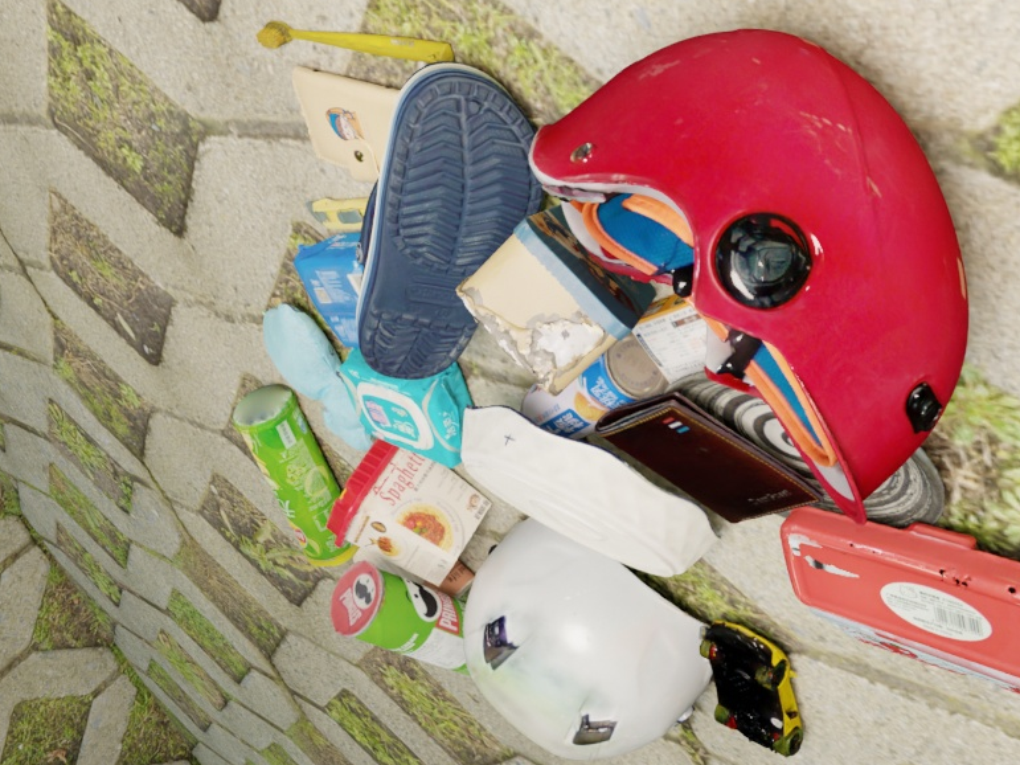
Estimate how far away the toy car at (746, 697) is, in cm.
97.1
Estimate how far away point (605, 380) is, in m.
0.836
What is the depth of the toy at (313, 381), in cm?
116.5
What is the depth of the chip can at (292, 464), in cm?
133.4
